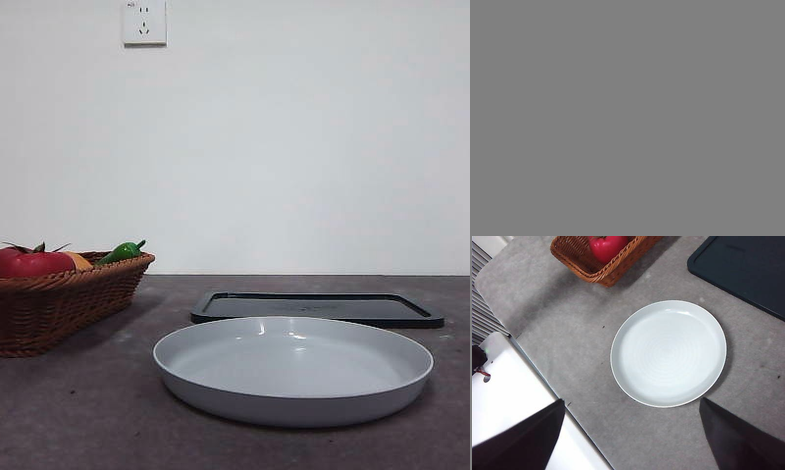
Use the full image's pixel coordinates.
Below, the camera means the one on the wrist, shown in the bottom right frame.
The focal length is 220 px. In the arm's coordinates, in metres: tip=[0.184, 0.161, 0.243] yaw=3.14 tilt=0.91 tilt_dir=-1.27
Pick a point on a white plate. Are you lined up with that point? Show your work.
White plate: at (668, 353)
Where the gripper would land if it went straight down: (687, 443)
Error right in the image ≈ -0.014 m
Error up in the image ≈ 0.137 m
Image right, in the arm's axes = (cos(yaw), sin(yaw)) = (cos(3.14), sin(3.14)) = (-1.000, 0.002)
Image up, in the arm's axes = (-sin(yaw), cos(yaw)) = (-0.002, -1.000)
Move = error right * image right + error up * image up = -0.014 * (-1.000, 0.002) + 0.137 * (-0.002, -1.000) = (0.014, -0.137) m
New position = tip + move = (0.184, 0.161) + (0.014, -0.137) = (0.198, 0.024) m
Distance to move = sqrt(0.014^2 + (-0.137)^2) = 0.138 m
Lined up (within 0.02 m)? 0.138 >= 0.02, so no
